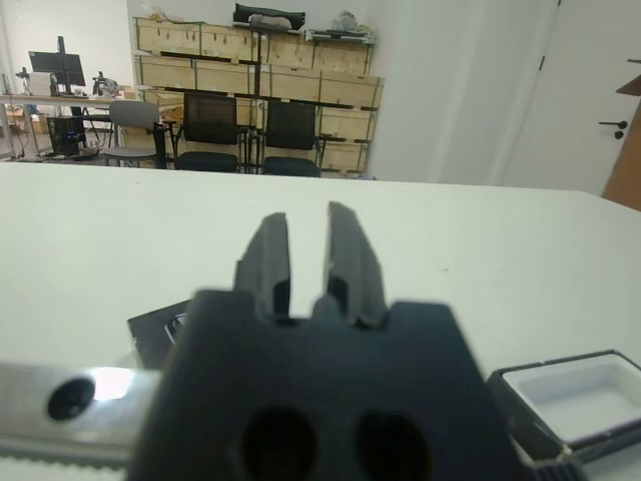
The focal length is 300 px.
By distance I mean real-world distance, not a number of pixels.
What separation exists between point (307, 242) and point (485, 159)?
2228 millimetres

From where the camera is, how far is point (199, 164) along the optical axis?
6.214 feet

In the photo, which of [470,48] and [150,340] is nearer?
[150,340]

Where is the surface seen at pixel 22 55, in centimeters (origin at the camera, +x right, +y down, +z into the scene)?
(-283.4, -187.1, 281.1)

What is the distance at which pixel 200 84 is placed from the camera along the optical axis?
2380mm

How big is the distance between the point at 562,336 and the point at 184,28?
2843 mm

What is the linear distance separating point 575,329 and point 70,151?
3.753m

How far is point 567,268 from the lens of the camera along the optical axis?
0.377 metres

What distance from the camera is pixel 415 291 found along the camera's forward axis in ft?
0.998

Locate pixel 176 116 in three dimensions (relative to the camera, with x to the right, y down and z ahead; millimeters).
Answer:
(-1019, -994, 2330)

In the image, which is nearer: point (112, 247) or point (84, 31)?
point (112, 247)

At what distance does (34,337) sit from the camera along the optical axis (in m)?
0.208

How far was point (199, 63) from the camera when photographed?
2.319 metres

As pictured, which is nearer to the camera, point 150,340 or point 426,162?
point 150,340

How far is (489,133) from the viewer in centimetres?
205.4

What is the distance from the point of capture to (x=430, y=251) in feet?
1.280

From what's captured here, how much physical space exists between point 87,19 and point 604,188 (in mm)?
4374

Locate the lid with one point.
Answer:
(154, 330)
